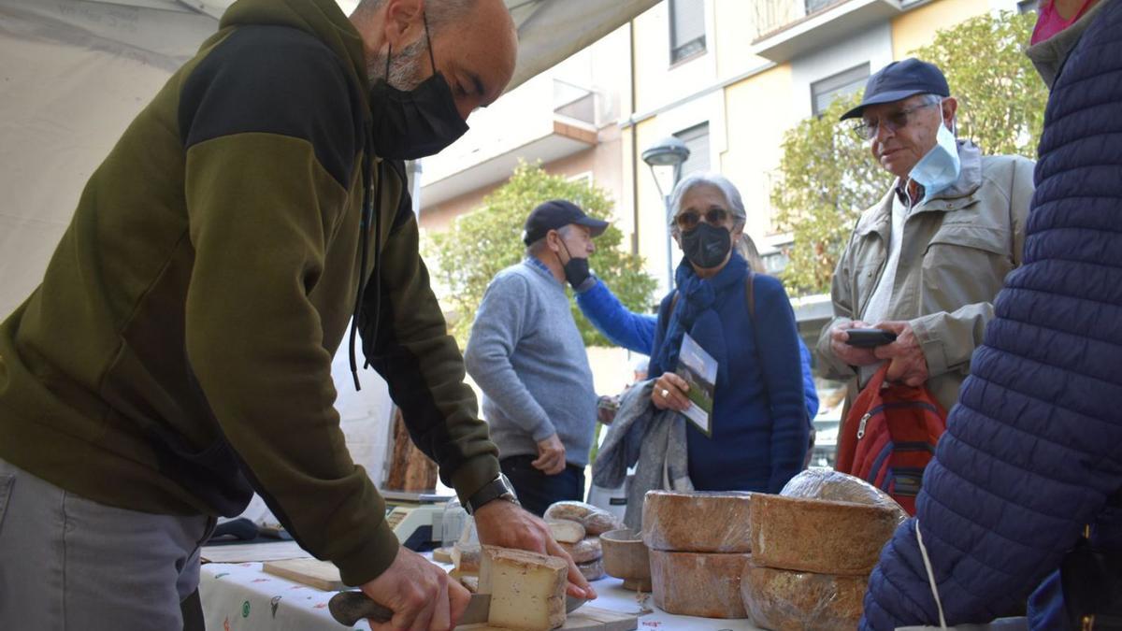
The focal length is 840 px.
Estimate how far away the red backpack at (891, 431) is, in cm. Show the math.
Edge pixels: (923, 386), (866, 482)
True size: about 25.7 cm
Size in pixels = sqrt((923 - 866)^2 + (482 - 386)^2) = 112 px
Distance = focal length * true size / size in pixels = 840 * 25.7 / 112 = 192.8 cm
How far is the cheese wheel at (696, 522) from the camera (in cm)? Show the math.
Edge pixels: (642, 521), (751, 522)
True size: about 18.6 cm
Size in pixels = sqrt((751 - 642)^2 + (522 - 521)^2) = 109 px
Distance = focal length * true size / size in pixels = 840 * 18.6 / 109 = 143.3 cm
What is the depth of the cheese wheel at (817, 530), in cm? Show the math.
Edge pixels: (750, 509), (899, 523)
True size: about 21.3 cm
Size in pixels = sqrt((899 - 750)^2 + (523 - 509)^2) = 150 px
Distance = focal length * true size / size in pixels = 840 * 21.3 / 150 = 119.3 cm
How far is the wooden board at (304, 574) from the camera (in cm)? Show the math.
Edge pixels: (263, 563), (346, 587)
True size: about 18.4 cm
Size in pixels = sqrt((346 - 263)^2 + (587 - 563)^2) = 86 px
Distance = focal length * true size / size in pixels = 840 * 18.4 / 86 = 179.7 cm
